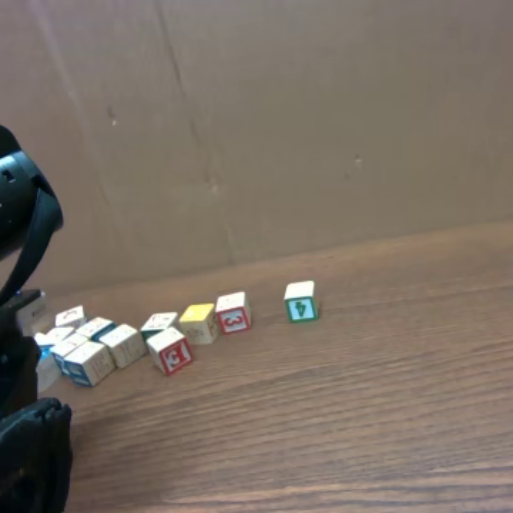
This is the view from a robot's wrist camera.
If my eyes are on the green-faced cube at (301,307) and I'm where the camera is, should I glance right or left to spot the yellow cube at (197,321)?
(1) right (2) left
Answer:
2
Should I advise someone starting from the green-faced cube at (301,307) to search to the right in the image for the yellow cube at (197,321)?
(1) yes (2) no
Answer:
2
